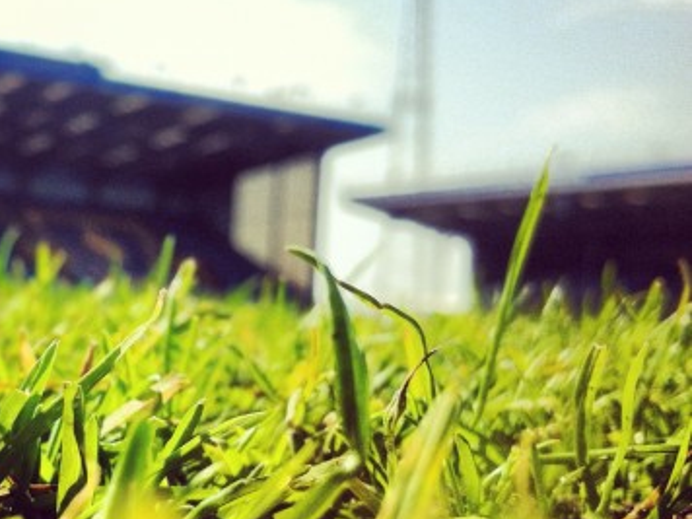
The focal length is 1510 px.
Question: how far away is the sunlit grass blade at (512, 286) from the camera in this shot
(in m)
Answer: 0.250 m

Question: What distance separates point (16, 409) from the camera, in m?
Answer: 0.248 m

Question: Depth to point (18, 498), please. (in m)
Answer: 0.242 m

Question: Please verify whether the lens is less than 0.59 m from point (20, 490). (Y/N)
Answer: Y

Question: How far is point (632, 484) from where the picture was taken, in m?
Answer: 0.277 m

